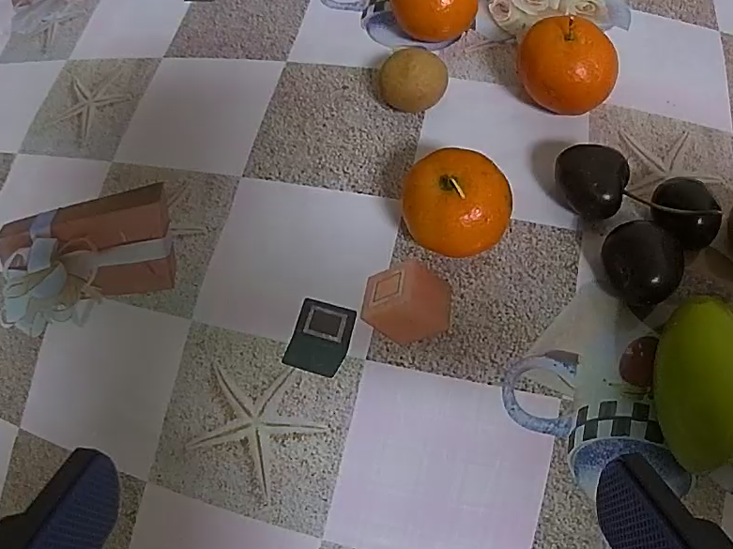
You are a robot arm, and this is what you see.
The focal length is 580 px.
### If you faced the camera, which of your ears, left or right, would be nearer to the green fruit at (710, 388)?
left

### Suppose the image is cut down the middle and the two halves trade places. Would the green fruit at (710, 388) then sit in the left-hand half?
yes

